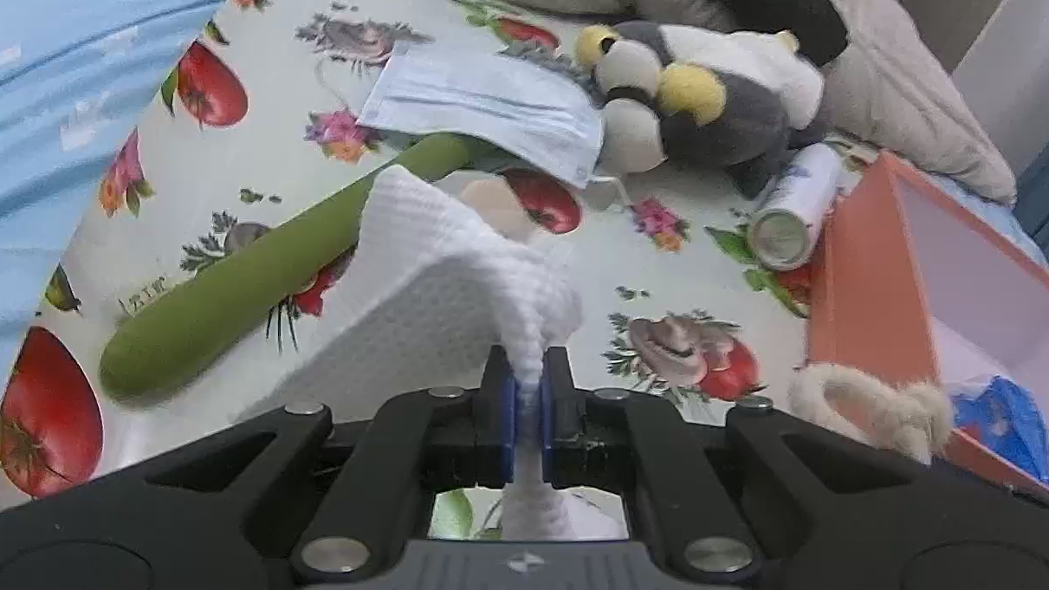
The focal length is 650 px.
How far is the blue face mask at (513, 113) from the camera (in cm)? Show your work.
Real span: about 17.4 cm
Edges: (380, 75), (602, 139)
Apparent span = sqrt((602 - 380)^2 + (139 - 75)^2) = 231 px
Depth = focal length * real span / apparent span = 650 * 17.4 / 231 = 49.0 cm
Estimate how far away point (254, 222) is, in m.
0.350
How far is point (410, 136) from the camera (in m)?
0.465
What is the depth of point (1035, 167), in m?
2.023
